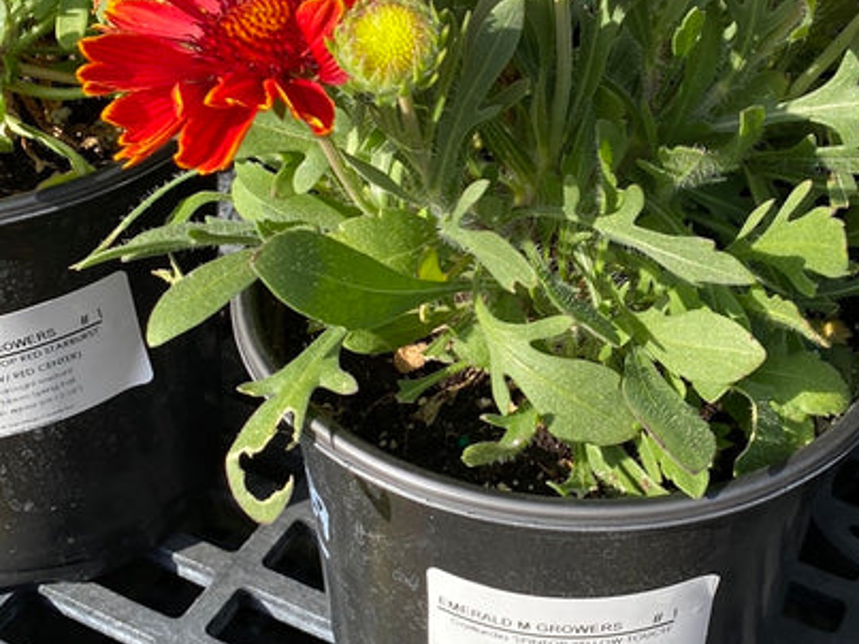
Relative to the red gaillardia flower @ (233, 37), how far back does the white plant label tag @ (565, 642) sit? Round it.

8 cm

How much farther into the scene does the surface at (111, 508) lie than the pot rim @ (602, 510)? Round it.

14 cm

What's the distance to the green stem @ (559, 79) from the camera position? Round it.

53 cm

What's the distance between the white plant label tag @ (565, 642) and the pot rim @ (602, 510)? Round it.

5 cm

Verify: the surface at (653, 410) has smaller depth from the camera than the surface at (408, 376). Yes or no?

yes

The surface at (640, 534) is how far from the camera? Round it.

53 cm

